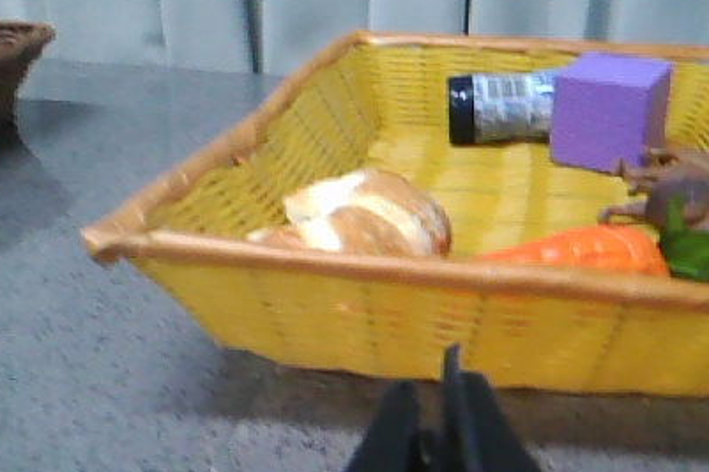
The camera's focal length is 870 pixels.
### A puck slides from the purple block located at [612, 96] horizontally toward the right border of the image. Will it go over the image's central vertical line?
no

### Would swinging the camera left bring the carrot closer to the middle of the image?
no

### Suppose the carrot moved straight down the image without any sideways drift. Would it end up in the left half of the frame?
no

